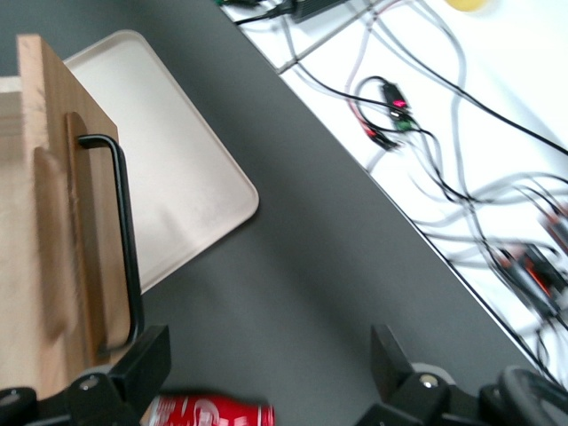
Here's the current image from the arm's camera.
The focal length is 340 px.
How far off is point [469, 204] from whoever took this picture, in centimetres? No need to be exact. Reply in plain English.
Roughly 58 cm.
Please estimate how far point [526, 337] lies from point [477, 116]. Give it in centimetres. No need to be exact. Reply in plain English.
They're about 38 cm apart.
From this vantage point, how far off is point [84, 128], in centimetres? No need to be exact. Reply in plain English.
Depth: 24 cm.
